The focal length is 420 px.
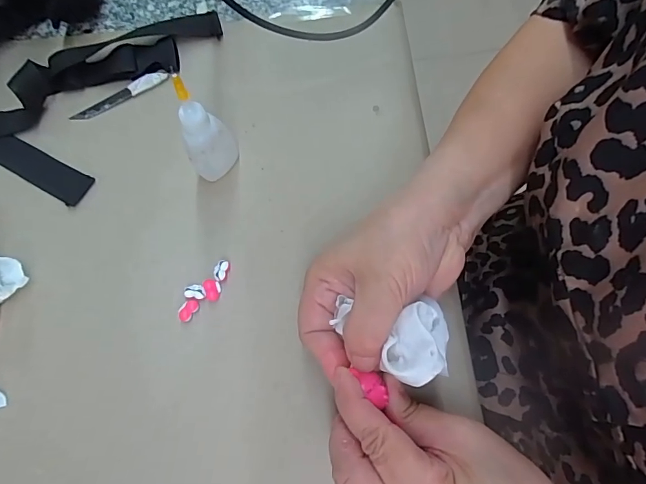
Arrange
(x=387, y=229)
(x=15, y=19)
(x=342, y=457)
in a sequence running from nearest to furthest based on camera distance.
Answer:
1. (x=342, y=457)
2. (x=387, y=229)
3. (x=15, y=19)

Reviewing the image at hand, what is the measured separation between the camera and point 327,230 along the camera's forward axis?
284 mm

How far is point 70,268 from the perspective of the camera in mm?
292

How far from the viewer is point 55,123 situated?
333 millimetres

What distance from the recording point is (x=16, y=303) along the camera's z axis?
28.1 cm

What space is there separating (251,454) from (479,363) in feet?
0.59

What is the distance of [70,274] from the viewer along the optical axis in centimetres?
29.0

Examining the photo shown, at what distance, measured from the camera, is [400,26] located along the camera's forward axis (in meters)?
0.34

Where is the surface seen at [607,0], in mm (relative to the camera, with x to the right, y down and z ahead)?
(156, -132, 230)

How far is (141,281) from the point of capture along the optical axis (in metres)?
0.29

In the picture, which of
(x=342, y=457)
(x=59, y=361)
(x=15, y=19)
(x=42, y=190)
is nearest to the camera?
(x=342, y=457)

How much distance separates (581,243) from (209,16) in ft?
1.08

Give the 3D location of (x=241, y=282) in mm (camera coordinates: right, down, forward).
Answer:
(-54, 27, 282)

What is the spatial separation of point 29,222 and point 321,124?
227 mm

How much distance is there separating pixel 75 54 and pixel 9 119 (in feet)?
0.24

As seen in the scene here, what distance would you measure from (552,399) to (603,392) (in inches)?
3.86

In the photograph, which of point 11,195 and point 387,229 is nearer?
point 387,229

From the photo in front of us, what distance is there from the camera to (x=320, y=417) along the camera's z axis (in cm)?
25.0

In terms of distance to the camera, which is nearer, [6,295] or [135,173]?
[6,295]

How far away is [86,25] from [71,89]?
7.2 cm

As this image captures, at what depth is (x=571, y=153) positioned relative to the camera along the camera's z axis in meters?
0.20

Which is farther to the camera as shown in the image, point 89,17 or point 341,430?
point 89,17

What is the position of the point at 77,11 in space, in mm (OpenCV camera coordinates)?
(-215, -202, 367)
